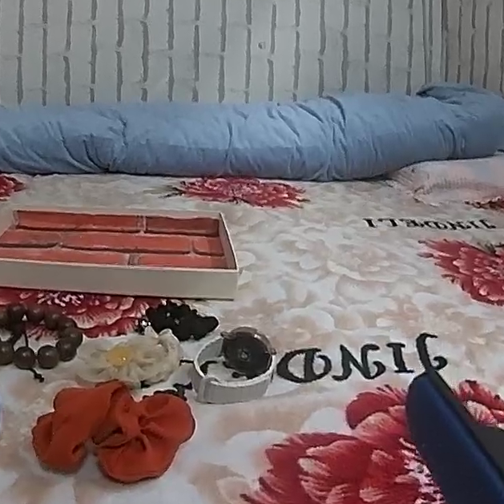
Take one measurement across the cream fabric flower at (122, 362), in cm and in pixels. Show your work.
Physical size ≈ 9.0 cm
Opposite edges: (73, 372), (182, 351)
Apparent size = √((182 - 73)² + (372 - 351)²) = 111 px
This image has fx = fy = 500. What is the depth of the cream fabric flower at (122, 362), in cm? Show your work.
Depth = focal length · physical size / apparent size = 500 · 9.0 / 111 = 40.5 cm
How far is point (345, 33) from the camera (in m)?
1.476
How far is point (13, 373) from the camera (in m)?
0.370
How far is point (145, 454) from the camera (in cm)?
25.7
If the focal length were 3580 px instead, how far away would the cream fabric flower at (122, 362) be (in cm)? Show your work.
Depth = focal length · physical size / apparent size = 3580 · 9.0 / 111 = 290.3 cm
